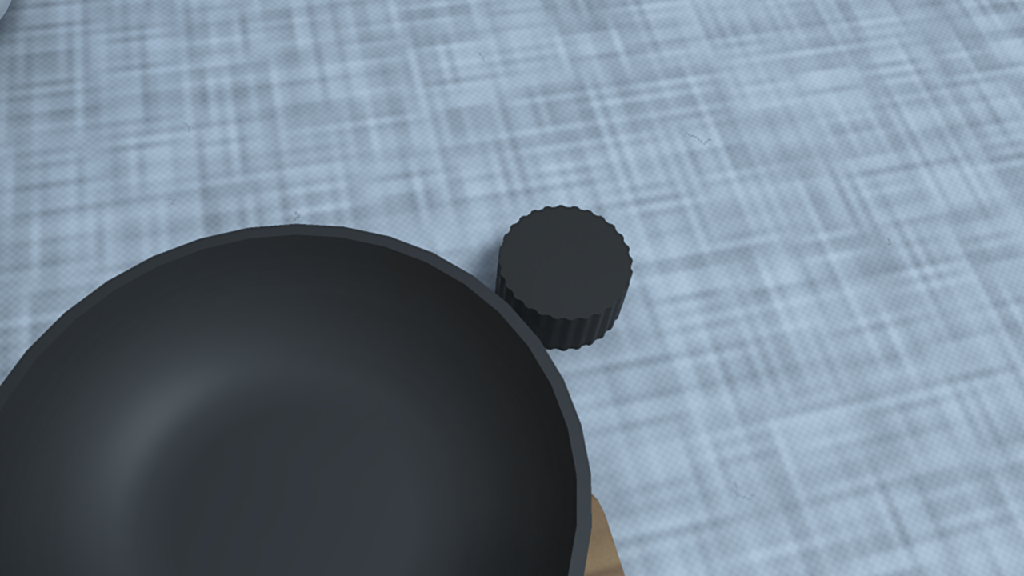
Q: distance between the cap seen at <564, 274> and pixel <508, 341>? Answer in a sentence. The real-world distance between the cap seen at <564, 274> and pixel <508, 341> is approximately 29 mm.
Say which is nearer to the lens: the cap seen at <564, 274> or pixel <37, 443>. Answer in a sentence. Of the cap seen at <564, 274> and pixel <37, 443>, the shallower in depth is pixel <37, 443>.
Need depth of pixel <508, 341> from the camera. Tell me briefly. Along the camera's viewing axis, pixel <508, 341> is 213 mm out.
Could you check which is nearer to the camera, pixel <172, 560> or pixel <394, 132>? Answer in a sentence. Between pixel <172, 560> and pixel <394, 132>, the lens is nearest to pixel <172, 560>.
In this picture, how far from the camera is pixel <484, 391>? Tell me briefly. By my estimate, pixel <484, 391> is 218 mm from the camera.
Checking: how far is pixel <614, 496> from my camera right now? Tell me briefly. Pixel <614, 496> lies at roughly 224 mm from the camera.
